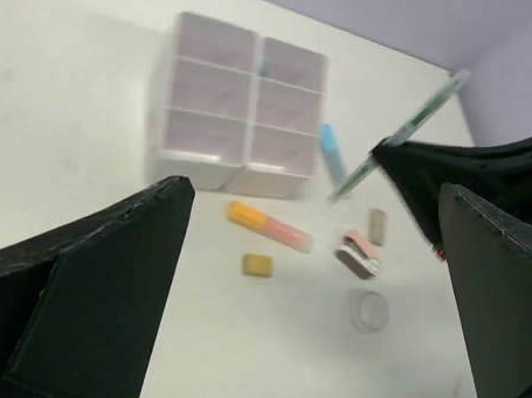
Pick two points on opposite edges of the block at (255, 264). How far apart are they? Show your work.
Real span ≈ 3.6 cm
Edges: (242, 263), (272, 267)
Span in pixels = sqrt((272 - 242)^2 + (267 - 263)^2) = 30 px
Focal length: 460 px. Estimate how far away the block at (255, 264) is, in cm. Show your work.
Depth = focal length * real span / span in pixels = 460 * 3.6 / 30 = 55.2 cm
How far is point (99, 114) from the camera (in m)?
0.517
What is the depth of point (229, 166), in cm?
50.4
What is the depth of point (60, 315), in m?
0.081
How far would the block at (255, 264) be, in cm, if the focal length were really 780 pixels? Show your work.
Depth = focal length * real span / span in pixels = 780 * 3.6 / 30 = 93.6 cm
